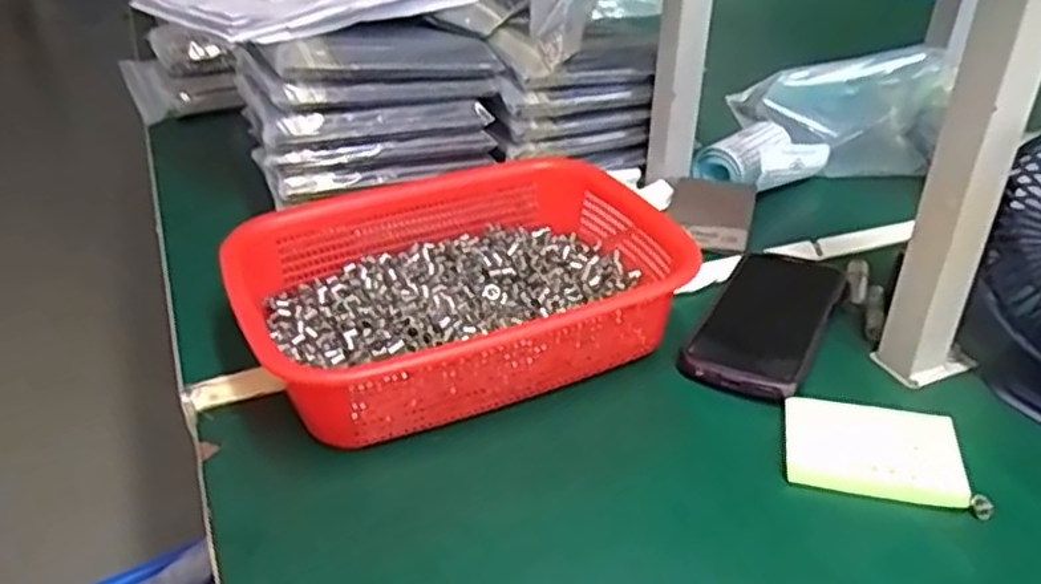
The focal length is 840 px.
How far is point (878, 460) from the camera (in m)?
0.47
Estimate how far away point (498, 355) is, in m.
0.53
